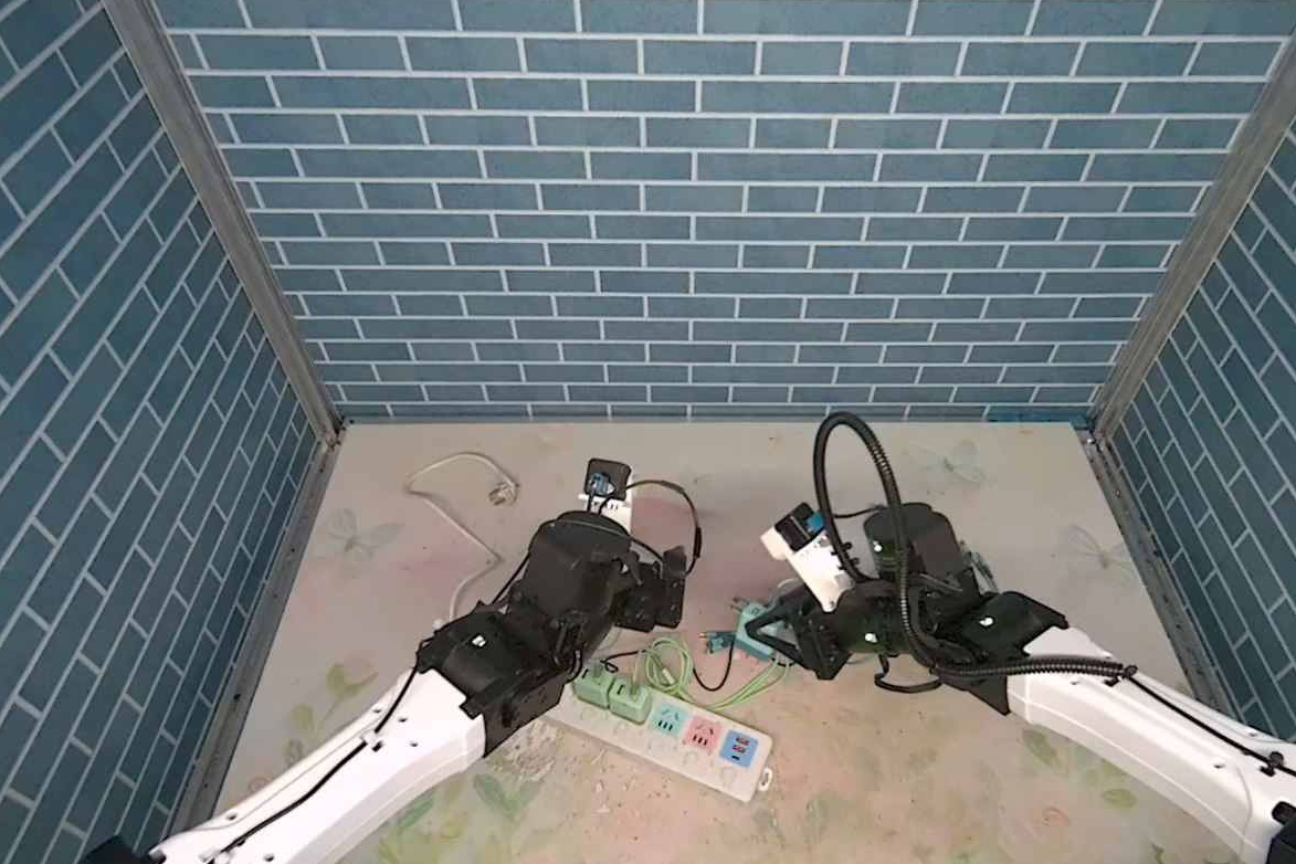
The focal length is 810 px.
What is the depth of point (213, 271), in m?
1.004
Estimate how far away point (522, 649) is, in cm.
56.4
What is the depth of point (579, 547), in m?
0.563
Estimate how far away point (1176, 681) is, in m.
0.978
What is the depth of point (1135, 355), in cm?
116.7
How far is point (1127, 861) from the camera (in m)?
0.839
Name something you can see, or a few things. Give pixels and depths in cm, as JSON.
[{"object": "white power strip cord", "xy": [508, 486], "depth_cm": 113.7}]
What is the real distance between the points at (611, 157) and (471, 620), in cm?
62.1
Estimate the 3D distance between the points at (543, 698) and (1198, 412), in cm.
94.7
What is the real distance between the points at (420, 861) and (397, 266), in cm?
72.3
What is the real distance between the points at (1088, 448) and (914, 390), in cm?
28.6
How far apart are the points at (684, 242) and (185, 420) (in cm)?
62.6
